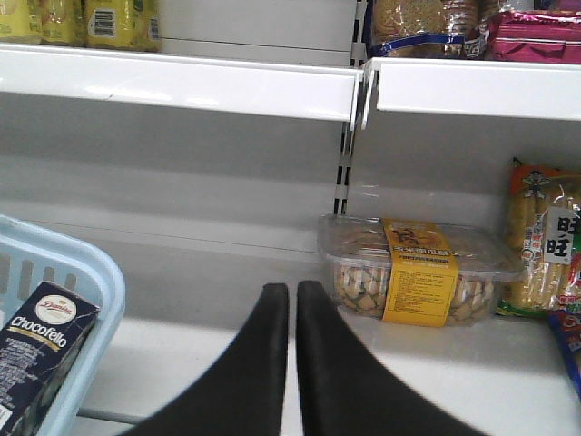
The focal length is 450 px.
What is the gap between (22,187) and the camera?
28.27 inches

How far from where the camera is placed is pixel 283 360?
8.3 centimetres

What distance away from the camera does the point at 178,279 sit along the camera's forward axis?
627mm

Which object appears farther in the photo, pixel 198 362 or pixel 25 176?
pixel 25 176

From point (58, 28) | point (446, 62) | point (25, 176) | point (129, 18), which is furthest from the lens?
point (25, 176)

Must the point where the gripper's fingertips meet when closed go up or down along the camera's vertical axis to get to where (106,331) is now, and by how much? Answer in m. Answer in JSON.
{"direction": "down", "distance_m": 0.052}

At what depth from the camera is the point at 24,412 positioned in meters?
0.23

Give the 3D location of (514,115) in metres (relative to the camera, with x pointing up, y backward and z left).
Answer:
(0.050, -0.258, -0.127)

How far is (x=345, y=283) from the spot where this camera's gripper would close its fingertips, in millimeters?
433

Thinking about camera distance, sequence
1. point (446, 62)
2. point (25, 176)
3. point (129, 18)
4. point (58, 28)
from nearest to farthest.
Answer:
point (446, 62) < point (58, 28) < point (129, 18) < point (25, 176)

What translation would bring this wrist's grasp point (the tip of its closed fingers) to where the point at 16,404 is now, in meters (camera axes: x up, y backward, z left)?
(-0.074, -0.115, 0.143)

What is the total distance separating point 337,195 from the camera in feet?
2.16

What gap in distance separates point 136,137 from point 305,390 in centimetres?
63.8

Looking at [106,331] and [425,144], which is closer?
[106,331]

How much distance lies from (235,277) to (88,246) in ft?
1.02

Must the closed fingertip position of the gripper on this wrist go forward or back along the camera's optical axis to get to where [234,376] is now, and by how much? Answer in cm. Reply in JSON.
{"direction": "back", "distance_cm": 4.7}

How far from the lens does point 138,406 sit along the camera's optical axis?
1.332 feet

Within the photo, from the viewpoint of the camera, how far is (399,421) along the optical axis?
61mm

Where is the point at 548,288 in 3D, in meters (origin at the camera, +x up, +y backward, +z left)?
(-0.105, -0.565, -0.321)

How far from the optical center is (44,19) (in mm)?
450

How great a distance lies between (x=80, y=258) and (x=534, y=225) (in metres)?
0.52

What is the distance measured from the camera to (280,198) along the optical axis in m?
0.67

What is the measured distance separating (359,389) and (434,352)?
473 millimetres

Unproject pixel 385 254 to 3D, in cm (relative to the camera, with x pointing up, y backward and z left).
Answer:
(-5.9, -52.4, -11.1)

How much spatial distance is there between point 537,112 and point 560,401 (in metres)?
0.33

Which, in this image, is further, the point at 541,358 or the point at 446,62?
the point at 541,358

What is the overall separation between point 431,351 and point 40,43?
1.716ft
